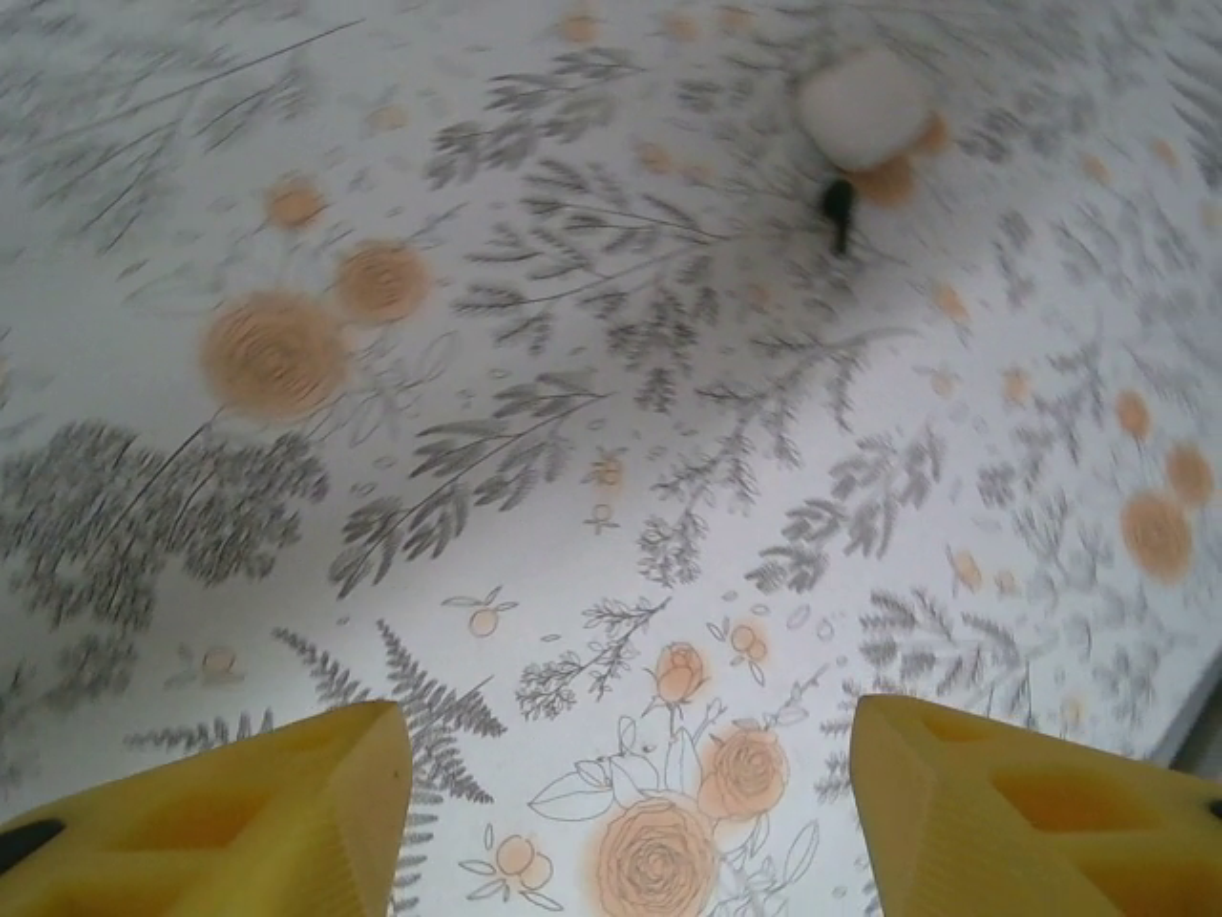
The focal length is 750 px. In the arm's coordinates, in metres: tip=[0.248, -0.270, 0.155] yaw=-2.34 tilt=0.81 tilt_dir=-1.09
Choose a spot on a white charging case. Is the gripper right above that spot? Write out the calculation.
White charging case: pixel (863, 106)
Going straight down, the gripper lands at: (481, 713)
Offset right in the image ≈ 0.145 m
Offset up in the image ≈ 0.238 m
Image right, in the arm's axes = (cos(yaw), sin(yaw)) = (cos(-2.34), sin(-2.34)) = (-0.696, -0.718)
Image up, in the arm's axes = (-sin(yaw), cos(yaw)) = (0.718, -0.696)
Move = offset right × image right + offset up × image up = 0.145 × (-0.696, -0.718) + 0.238 × (0.718, -0.696) = (0.070, -0.270) m
Target = tip + move = (0.248, -0.270) + (0.070, -0.270) = (0.318, -0.540) m
Distance to move = √(0.070² + (-0.270)²) = 0.279 m
Lined up (within 0.02 m)? 0.279 ≥ 0.02, so no
